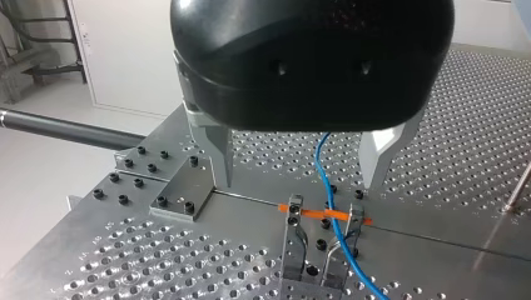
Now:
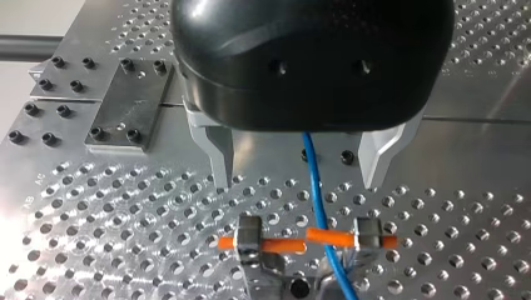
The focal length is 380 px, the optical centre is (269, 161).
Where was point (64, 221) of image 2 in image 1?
[121, 258]
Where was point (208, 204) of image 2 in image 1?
[236, 266]
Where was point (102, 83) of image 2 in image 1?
[171, 169]
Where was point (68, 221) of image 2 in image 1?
[124, 259]
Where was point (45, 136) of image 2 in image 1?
[121, 196]
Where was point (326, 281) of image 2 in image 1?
[330, 253]
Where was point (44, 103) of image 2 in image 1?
[124, 175]
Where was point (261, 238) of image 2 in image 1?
[303, 199]
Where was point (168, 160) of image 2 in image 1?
[210, 229]
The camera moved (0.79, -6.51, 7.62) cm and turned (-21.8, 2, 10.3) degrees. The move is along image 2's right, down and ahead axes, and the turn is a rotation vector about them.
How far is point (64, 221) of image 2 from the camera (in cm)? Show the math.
Match in image 1: (121, 258)
Lens distortion: small
With the camera's turn undone = (121, 258) rotated by (21.8, -2, -10.3) degrees = (118, 138)
Disparity in y = 138 − 221 = -83 px
Pixels from centre = 138 − 161 = -23 px
Depth = (focal length × move down − pixels from centre × move ahead) ÷ disparity = (380 × (-6.51) − (-23) × 7.62) ÷ (-83) = (-2473.8 − (-175.26)) ÷ (-83) = -2298.54 ÷ (-83) = 27.7 cm
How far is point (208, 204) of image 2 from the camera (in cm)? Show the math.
Match in image 1: (236, 266)
Lens distortion: small
With the camera's turn undone = (236, 266) rotated by (21.8, -2, -10.3) degrees = (230, 125)
Disparity in y = 125 − 204 = -79 px
Pixels from centre = 125 − 161 = -36 px
Depth = (focal length × move down − pixels from centre × move ahead) ÷ disparity = (380 × (-6.51) − (-36) × 7.62) ÷ (-79) = (-2473.8 − (-274.32)) ÷ (-79) = -2199.48 ÷ (-79) = 27.8 cm
